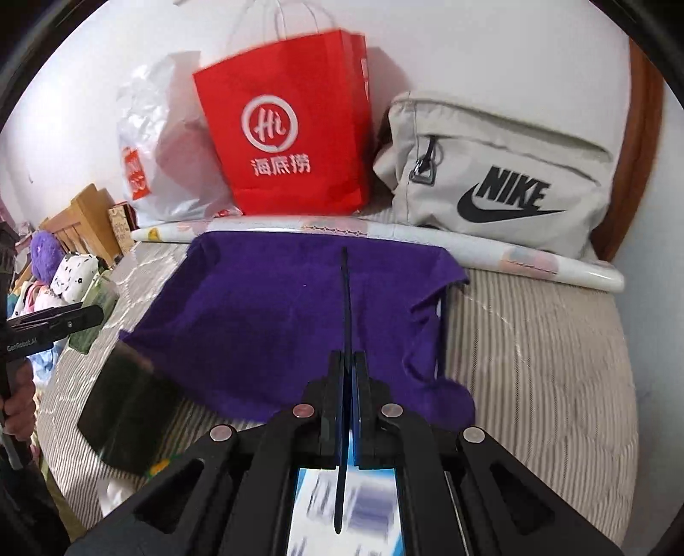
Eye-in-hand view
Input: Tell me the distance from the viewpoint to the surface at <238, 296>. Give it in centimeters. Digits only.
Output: 30.1
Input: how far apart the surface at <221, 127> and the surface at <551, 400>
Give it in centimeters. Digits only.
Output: 53.5
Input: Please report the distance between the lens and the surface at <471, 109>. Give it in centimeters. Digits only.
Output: 22.9
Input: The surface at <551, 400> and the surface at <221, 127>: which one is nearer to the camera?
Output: surface at <551, 400>
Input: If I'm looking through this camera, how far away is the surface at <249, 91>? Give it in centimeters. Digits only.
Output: 25.4
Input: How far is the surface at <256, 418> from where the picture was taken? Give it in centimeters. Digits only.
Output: 18.4
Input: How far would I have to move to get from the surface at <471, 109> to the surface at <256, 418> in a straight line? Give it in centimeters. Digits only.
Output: 38.7
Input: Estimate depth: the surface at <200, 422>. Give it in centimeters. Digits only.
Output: 20.6
